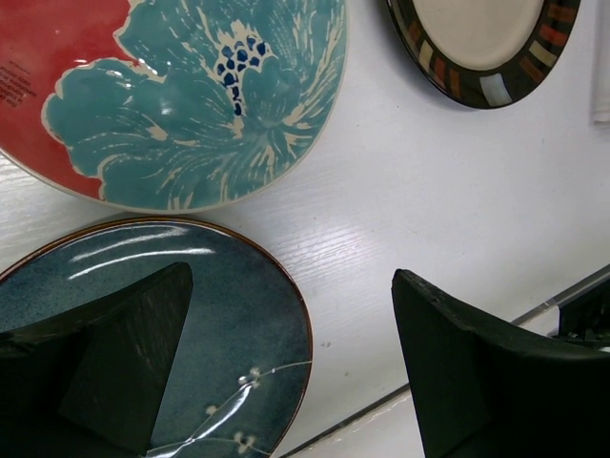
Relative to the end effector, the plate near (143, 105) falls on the left.
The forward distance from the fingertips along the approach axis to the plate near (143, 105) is four inches.
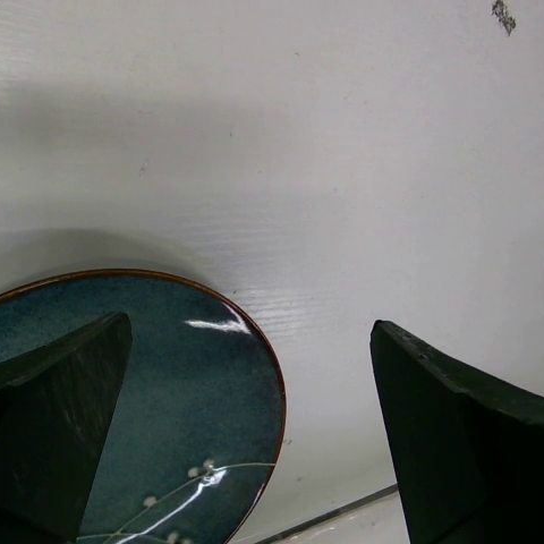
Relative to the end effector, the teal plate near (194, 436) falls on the left.
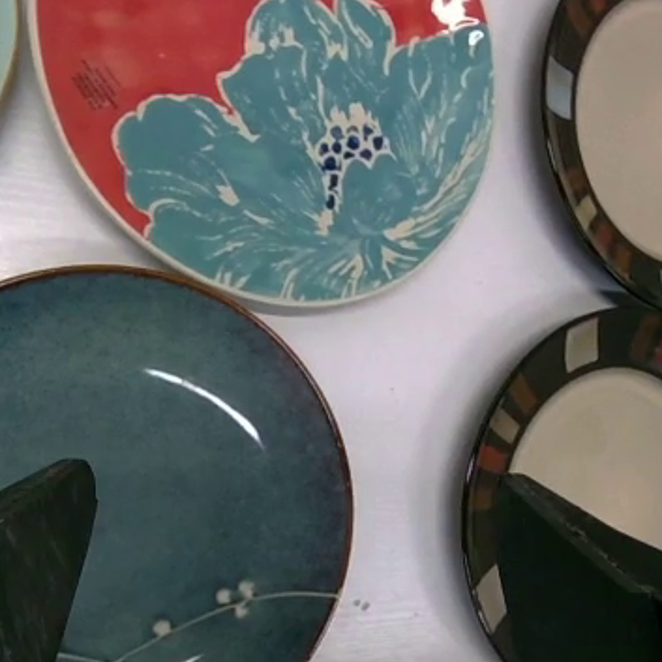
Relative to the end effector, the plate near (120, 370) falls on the left.
